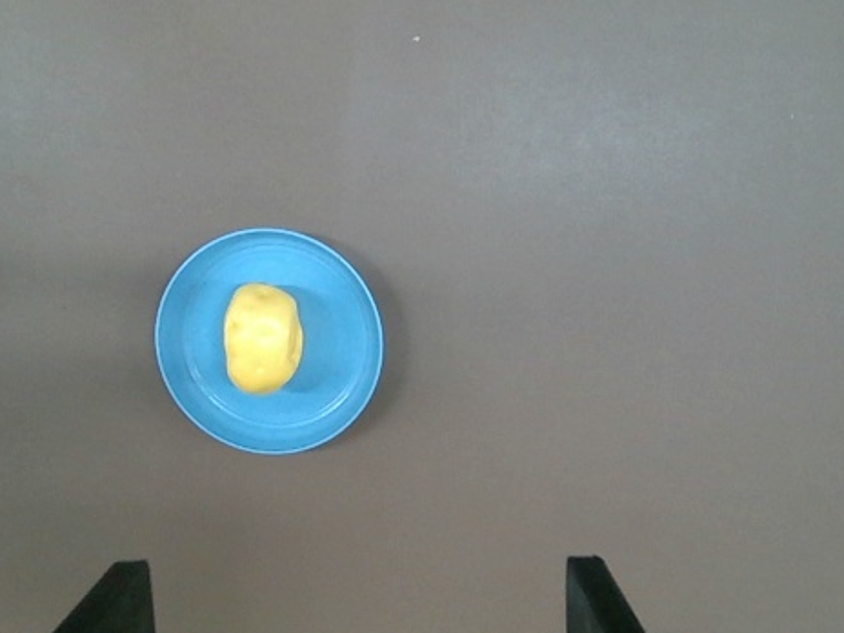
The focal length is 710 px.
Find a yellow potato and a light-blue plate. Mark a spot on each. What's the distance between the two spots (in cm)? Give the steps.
Yellow potato: pixel (262, 324), depth ~ 56.1 cm
Light-blue plate: pixel (326, 393), depth ~ 62.0 cm
Offset across the image ~ 7.6 cm
Depth offset = 62.0 - 56.1 = 5.9 cm
Total distance = sqrt(offset across the image**2 + depth offset**2) = sqrt(7.6**2 + 5.9**2) = 9.6 cm
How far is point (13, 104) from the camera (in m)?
0.606
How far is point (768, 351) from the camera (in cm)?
60.1
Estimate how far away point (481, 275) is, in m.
0.605
